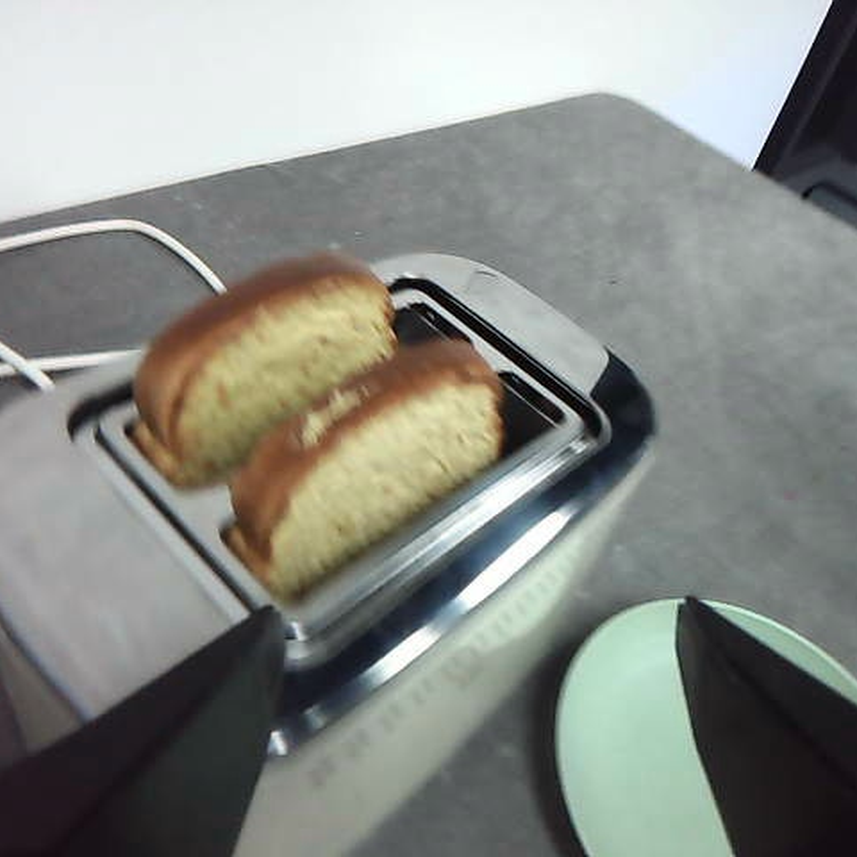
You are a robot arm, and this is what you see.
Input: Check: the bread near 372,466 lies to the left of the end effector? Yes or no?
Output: yes
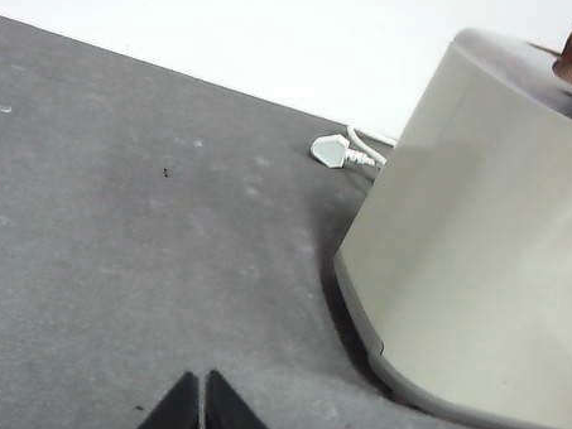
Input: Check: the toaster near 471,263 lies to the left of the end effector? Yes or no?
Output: no
